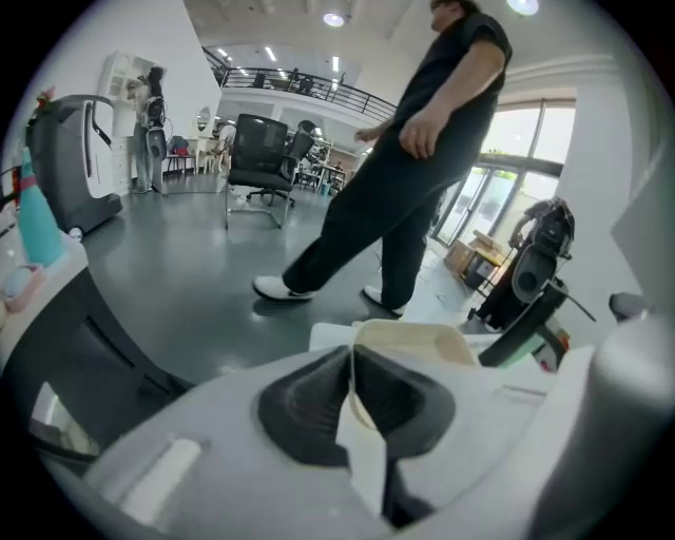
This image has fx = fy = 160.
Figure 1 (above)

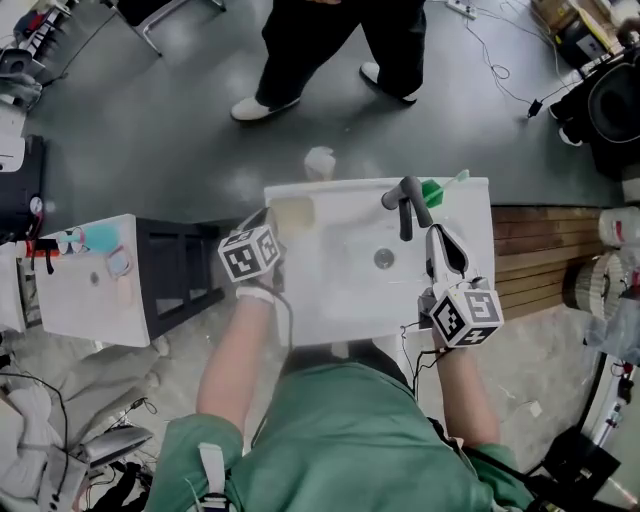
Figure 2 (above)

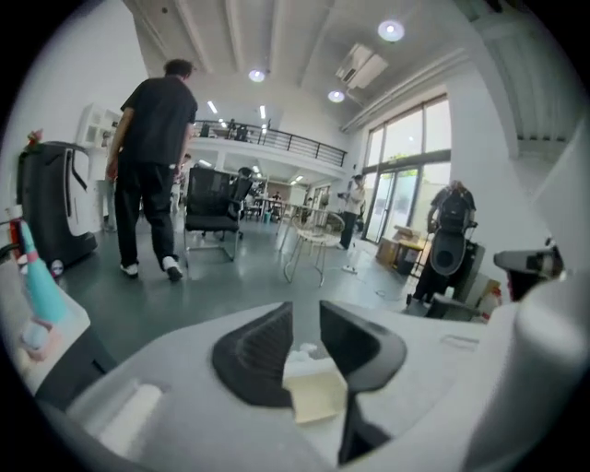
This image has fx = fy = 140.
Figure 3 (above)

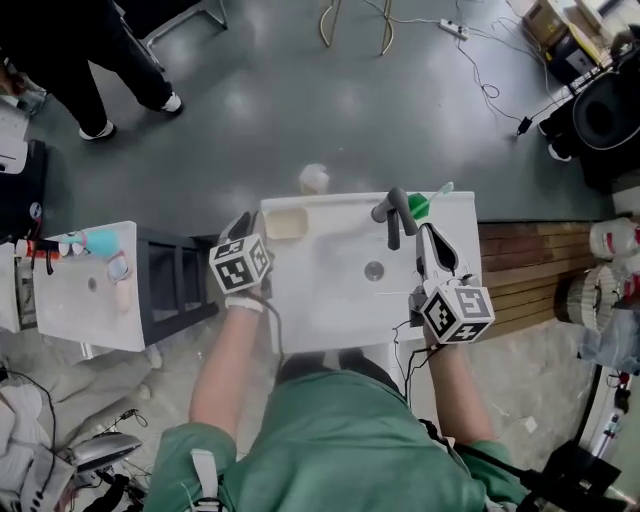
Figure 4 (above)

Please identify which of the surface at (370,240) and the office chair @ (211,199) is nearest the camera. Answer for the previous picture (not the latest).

the office chair @ (211,199)

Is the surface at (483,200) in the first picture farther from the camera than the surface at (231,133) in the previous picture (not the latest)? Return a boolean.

false

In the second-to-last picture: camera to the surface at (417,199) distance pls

2.715 m

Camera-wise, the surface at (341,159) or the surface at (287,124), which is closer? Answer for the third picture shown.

the surface at (287,124)

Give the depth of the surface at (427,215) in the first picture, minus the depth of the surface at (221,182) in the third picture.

-0.800 m

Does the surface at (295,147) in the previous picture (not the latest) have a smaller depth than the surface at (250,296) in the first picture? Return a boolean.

false

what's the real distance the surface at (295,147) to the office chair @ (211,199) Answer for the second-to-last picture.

4.967 m

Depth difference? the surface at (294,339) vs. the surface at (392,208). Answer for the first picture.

0.163 m

